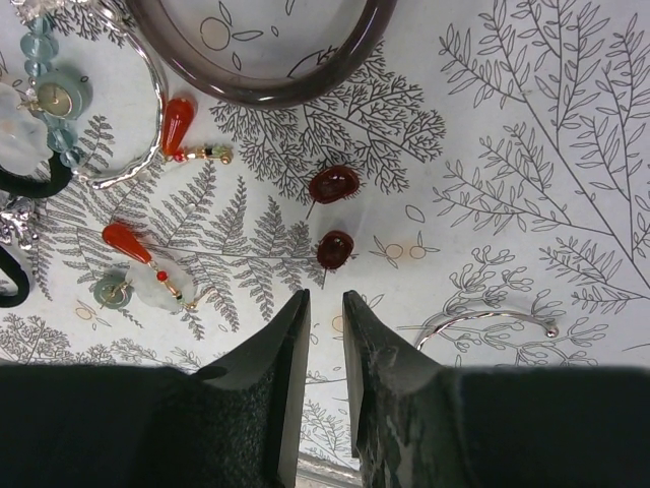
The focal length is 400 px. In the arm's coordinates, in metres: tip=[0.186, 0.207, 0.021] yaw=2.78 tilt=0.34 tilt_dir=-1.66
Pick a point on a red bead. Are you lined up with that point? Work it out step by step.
Red bead: at (118, 236)
Spot straight below the gripper: (330, 273)
Gap right in the image ≈ -0.083 m
Gap up in the image ≈ 0.018 m
Image right, in the arm's axes = (cos(yaw), sin(yaw)) = (cos(2.78), sin(2.78)) = (-0.935, 0.354)
Image up, in the arm's axes = (-sin(yaw), cos(yaw)) = (-0.354, -0.935)
Move = gap right × image right + gap up × image up = -0.083 × (-0.935, 0.354) + 0.018 × (-0.354, -0.935) = (0.071, -0.046) m
Target = tip + move = (0.186, 0.207) + (0.071, -0.046) = (0.257, 0.161) m
Length of the move = √(0.071² + (-0.046)²) = 0.085 m
Lined up (within 0.02 m)? 0.085 ≥ 0.02, so no
